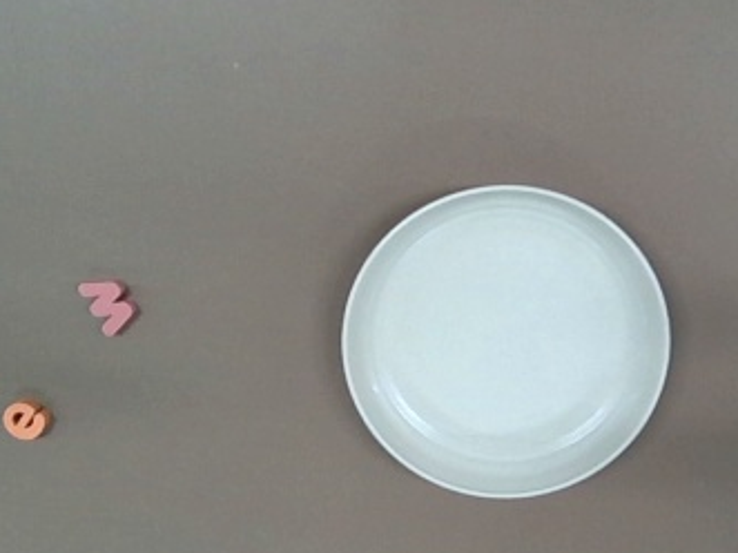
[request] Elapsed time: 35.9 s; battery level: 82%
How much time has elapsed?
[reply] 35.9 s
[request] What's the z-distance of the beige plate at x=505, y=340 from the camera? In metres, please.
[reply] 0.534
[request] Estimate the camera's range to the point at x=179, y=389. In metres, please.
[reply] 0.575
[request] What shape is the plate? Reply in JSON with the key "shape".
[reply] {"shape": "round"}
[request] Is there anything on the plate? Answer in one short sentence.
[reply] No, the plate is empty.
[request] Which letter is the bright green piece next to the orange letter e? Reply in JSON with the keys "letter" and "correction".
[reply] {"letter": "m", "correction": "The piece near the orange e is pink, not bright green."}
